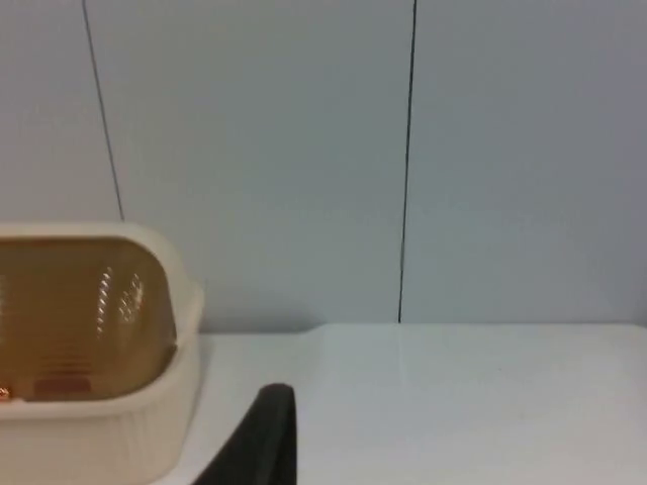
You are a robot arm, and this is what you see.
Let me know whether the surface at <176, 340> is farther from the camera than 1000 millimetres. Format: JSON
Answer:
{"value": false}
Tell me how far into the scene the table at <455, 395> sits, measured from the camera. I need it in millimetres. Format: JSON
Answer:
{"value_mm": 783}
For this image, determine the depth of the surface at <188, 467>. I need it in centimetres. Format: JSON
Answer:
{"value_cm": 68.4}
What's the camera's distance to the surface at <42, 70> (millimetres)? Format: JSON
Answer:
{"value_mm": 755}
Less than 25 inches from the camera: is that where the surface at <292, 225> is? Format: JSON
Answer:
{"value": false}
